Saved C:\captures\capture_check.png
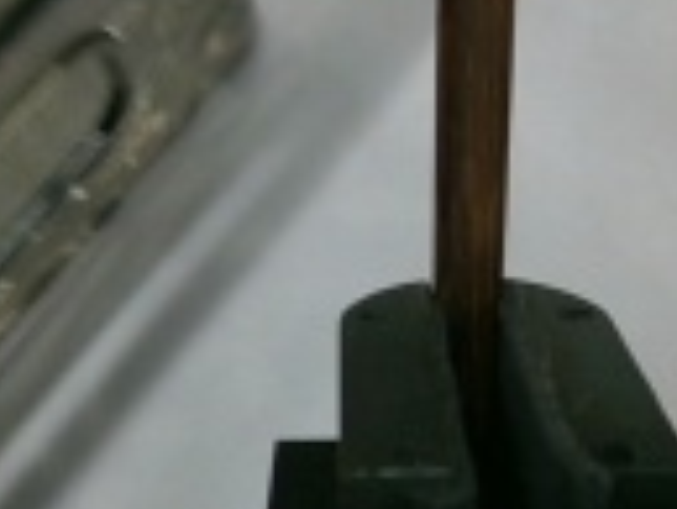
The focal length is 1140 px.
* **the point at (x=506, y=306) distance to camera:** 9.2 cm.
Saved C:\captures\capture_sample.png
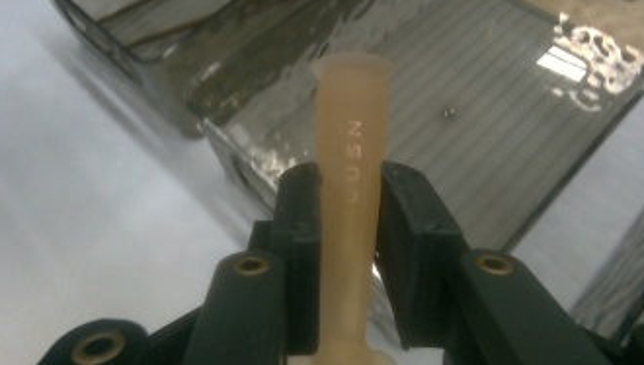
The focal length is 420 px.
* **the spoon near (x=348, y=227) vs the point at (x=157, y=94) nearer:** The spoon near (x=348, y=227).
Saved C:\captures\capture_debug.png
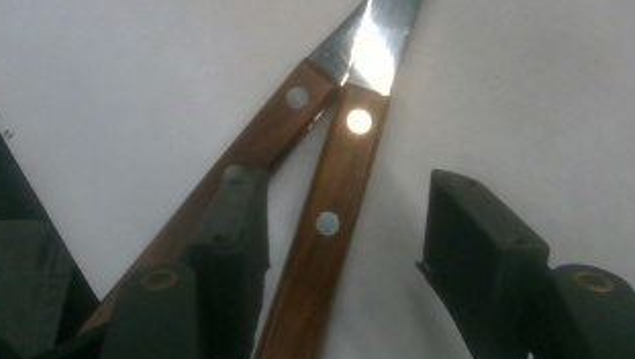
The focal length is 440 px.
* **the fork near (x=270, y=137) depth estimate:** 11.9 cm.
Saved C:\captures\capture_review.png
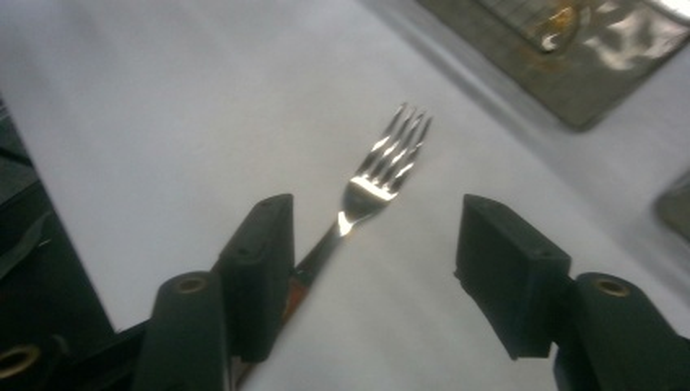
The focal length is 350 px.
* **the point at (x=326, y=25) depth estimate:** 22.5 cm.
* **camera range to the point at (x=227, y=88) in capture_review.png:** 21.8 cm.
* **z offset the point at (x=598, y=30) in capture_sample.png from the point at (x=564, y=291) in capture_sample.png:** 7.4 cm.
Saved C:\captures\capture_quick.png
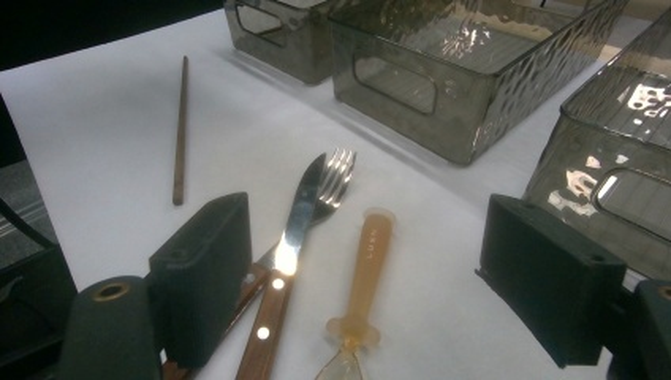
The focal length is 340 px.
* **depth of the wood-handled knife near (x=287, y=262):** 20.4 cm.
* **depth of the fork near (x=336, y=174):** 25.8 cm.
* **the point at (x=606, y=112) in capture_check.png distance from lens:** 20.4 cm.
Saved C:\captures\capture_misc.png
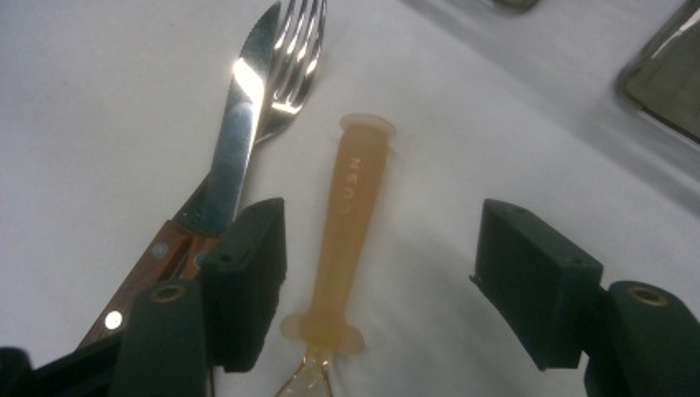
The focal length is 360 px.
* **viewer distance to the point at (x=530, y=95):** 14.2 cm.
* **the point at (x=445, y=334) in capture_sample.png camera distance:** 7.7 cm.
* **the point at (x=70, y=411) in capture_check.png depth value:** 19.2 cm.
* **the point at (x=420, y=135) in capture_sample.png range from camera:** 26.6 cm.
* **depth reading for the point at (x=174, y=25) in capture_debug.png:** 13.2 cm.
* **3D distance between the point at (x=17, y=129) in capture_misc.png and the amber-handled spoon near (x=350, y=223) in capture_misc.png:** 16.4 cm.
